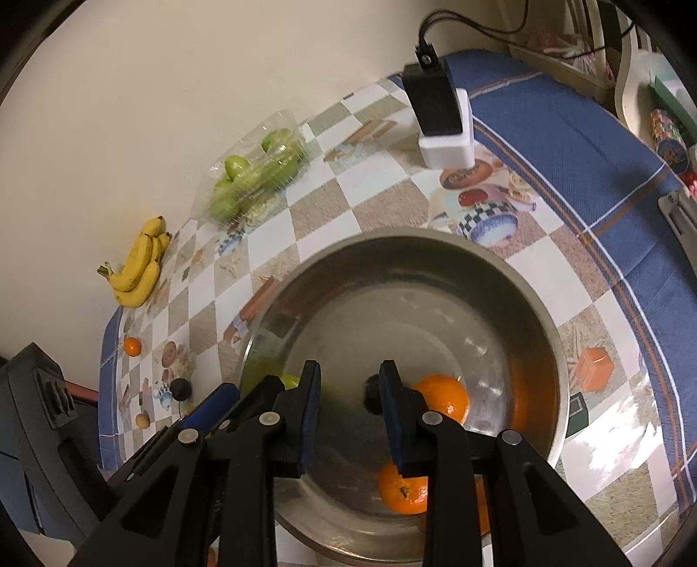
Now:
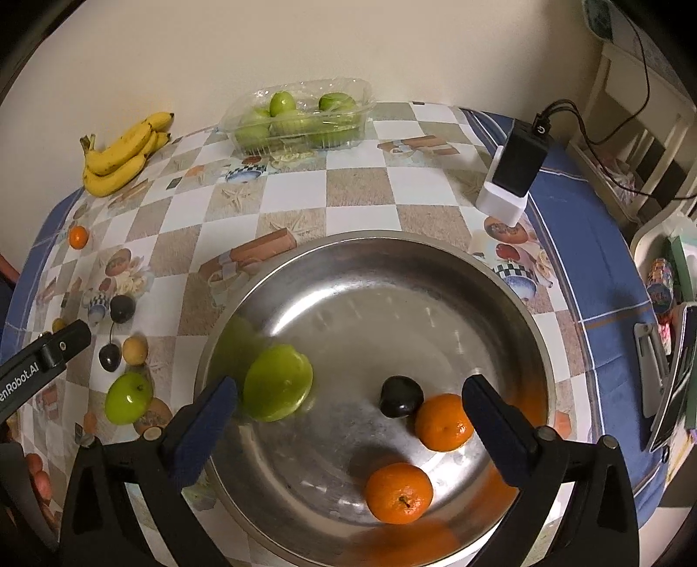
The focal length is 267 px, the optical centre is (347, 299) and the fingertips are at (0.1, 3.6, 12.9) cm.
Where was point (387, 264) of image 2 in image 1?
[354, 270]
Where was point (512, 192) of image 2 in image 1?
[448, 134]
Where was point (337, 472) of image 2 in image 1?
[362, 471]
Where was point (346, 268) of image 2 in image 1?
[320, 291]
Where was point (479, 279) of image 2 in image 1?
[437, 247]
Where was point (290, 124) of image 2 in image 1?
[247, 182]
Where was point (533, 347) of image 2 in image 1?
[517, 293]
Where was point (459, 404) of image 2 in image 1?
[448, 383]
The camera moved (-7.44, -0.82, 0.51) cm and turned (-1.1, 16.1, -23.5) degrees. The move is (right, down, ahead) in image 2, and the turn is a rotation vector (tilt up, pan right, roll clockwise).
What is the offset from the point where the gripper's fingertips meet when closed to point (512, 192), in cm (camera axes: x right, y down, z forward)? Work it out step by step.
In image 1: (448, 134)
Lens distortion: too large to triangulate
Estimated depth ≈ 20.8 cm
Right of the camera ≈ 16.0 cm
Down from the camera ≈ -10.4 cm
From the fingertips = (right, down, depth) − fingertips = (16.0, -10.4, 20.8) − (0.1, 3.6, 12.9) = (15.9, -14.0, 7.9) cm
Between the fingers? no
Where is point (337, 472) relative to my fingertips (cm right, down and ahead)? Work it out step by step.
In image 1: (362, 471)
Lens distortion: significant, but it mostly cancels in the depth
Without the rotation = (362, 471) rotated by (1.1, -16.1, 23.5) degrees = (215, 450)
Parallax in x = 215 − 337 = -122 px
Pixels from centre = 215 − 347 = -132 px
Depth = (focal length × move right − pixels from centre × move ahead) / parallax = (267 × (-7.44) − (-132) × 0.51) / (-122) = (-1986.48 − (-67.32)) / (-122) = -1919.16 / (-122) = 15.7 cm
Right of the camera ≈ -0.7 cm
Down from the camera ≈ 11.9 cm
From the fingertips = (right, down, depth) − fingertips = (-0.7, 11.9, 15.7) − (0.1, 3.6, 12.9) = (-0.8, 8.3, 2.8) cm
Between the fingers? no
